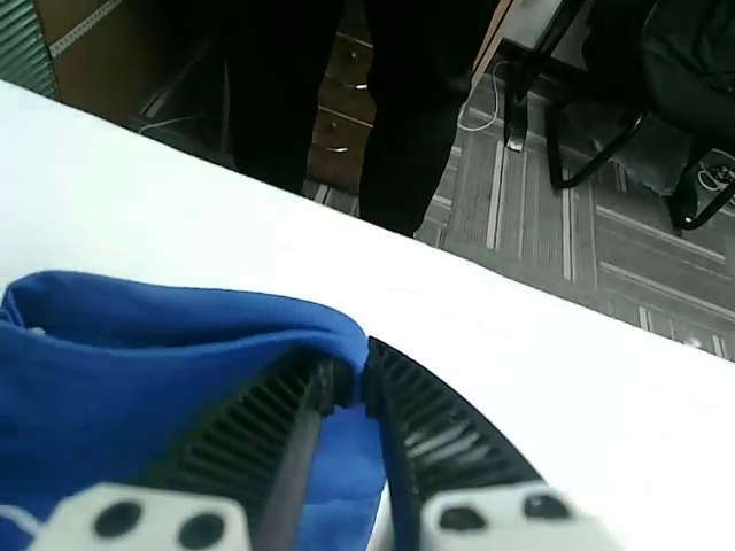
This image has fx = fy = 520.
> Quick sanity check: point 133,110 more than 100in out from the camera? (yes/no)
no
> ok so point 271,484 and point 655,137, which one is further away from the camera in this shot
point 655,137
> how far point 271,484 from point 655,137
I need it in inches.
84.9in
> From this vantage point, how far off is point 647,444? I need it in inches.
13.1in
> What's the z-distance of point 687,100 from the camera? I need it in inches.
49.4in
